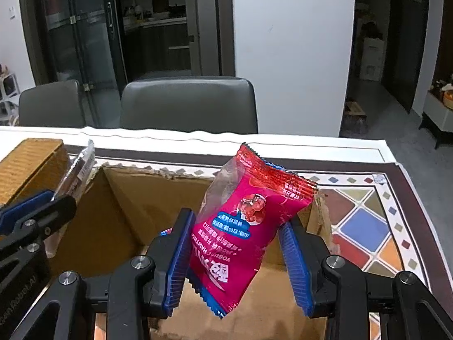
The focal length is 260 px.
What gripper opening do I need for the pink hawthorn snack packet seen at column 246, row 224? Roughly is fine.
4 cm
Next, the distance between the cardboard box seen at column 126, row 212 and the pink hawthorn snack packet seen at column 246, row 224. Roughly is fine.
24 cm
